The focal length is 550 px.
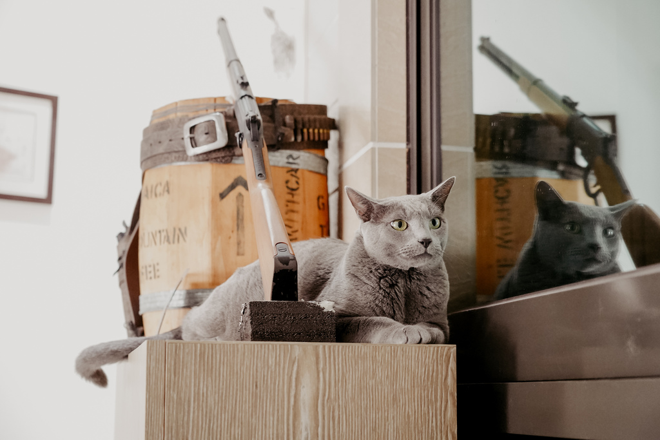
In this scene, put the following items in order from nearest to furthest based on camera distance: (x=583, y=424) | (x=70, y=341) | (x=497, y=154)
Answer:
(x=583, y=424), (x=497, y=154), (x=70, y=341)

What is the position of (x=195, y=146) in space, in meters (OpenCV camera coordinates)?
(-0.32, -0.17, 1.31)

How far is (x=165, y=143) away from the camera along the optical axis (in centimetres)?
134

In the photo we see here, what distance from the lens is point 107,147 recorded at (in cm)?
206

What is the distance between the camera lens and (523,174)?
92cm

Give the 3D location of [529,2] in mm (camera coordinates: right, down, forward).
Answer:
(331, -360, 919)

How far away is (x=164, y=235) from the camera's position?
1.32m

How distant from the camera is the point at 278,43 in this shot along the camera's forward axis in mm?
2084

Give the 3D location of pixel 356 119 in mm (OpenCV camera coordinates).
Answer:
(67, -252, 1386)

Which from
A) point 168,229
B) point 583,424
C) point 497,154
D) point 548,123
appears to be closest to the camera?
point 583,424

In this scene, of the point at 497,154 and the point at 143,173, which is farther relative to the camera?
the point at 143,173

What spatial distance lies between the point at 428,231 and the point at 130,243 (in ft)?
3.15

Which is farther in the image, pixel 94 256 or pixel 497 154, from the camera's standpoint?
pixel 94 256

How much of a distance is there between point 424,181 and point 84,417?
148 centimetres

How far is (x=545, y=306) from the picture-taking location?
2.55ft

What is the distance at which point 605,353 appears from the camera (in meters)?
0.66

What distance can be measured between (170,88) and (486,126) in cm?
140

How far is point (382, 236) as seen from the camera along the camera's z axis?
0.86 meters

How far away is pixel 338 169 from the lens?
1.54 m

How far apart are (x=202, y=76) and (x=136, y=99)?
26 cm

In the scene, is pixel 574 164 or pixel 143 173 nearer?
pixel 574 164

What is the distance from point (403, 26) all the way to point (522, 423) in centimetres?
90

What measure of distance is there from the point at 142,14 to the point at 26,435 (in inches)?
61.2
